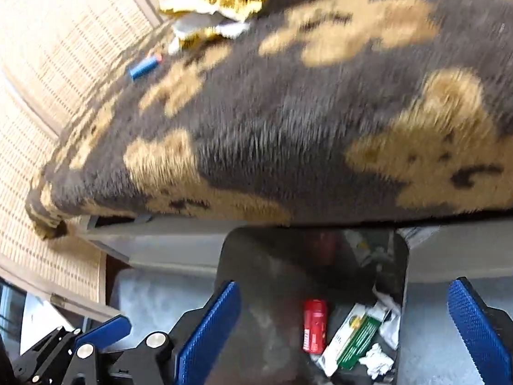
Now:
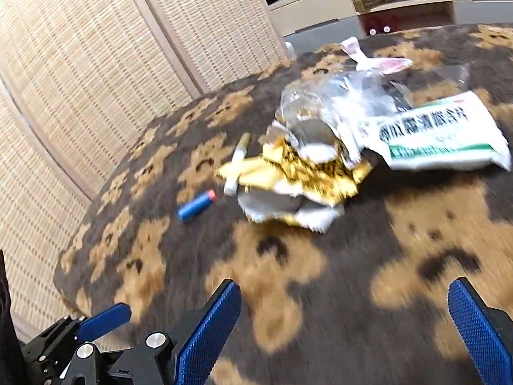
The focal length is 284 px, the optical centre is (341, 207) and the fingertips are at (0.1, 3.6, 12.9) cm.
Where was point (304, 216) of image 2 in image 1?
[219, 28]
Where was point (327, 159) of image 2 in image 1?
out of view
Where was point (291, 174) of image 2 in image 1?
out of view
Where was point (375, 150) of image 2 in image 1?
out of view
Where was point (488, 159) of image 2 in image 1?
out of view
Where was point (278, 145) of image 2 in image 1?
out of view
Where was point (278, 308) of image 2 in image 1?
[187, 87]
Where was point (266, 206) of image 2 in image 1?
[192, 27]
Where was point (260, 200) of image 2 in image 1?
[188, 24]
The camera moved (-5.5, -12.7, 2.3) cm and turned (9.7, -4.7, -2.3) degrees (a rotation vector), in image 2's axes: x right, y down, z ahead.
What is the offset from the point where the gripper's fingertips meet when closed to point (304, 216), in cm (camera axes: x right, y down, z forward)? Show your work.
Match in image 1: (219, 28)
Lens distortion: too large to triangulate
Estimated depth ~ 19.7 cm
Right of the camera = (x - centre x) * depth / focal length = (304 - 341) * 19.7 / 284 = -2.6 cm
Down from the camera = (y - centre y) * depth / focal length = (216 - 207) * 19.7 / 284 = 0.6 cm
Offset = (right, down, depth) - fingertips = (-2.6, 0.6, 19.7) - (0.1, 3.6, 12.9) = (-2.7, -3.0, 6.8) cm
Would the fingertips close on that exact spot? no
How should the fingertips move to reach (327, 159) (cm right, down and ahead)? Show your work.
Match in image 1: out of view, so can't triangulate
Estimated depth ~ 19.4 cm
Right of the camera = (x - centre x) * depth / focal length = (327 - 341) * 19.4 / 284 = -1.0 cm
Down from the camera = (y - centre y) * depth / focal length = (159 - 207) * 19.4 / 284 = -3.3 cm
Offset = (right, down, depth) - fingertips = (-1.0, -3.3, 19.4) - (0.1, 3.6, 12.9) = (-1.1, -6.9, 6.5) cm
Would the fingertips close on that exact spot? no
